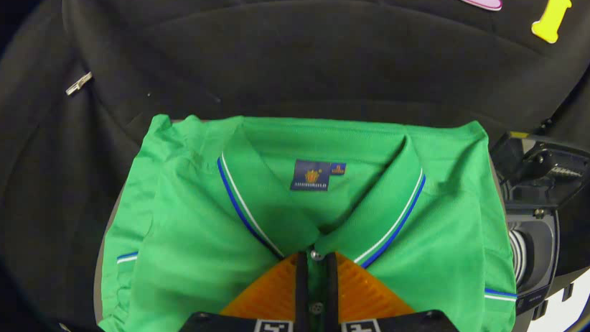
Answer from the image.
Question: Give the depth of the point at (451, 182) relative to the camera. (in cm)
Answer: 16.8

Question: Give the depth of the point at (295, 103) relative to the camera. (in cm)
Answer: 70.1

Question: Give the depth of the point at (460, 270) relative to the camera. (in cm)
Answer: 11.8

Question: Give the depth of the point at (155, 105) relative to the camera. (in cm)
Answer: 70.4

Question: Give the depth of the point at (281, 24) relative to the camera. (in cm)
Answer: 46.7

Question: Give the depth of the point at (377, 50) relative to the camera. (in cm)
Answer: 51.5

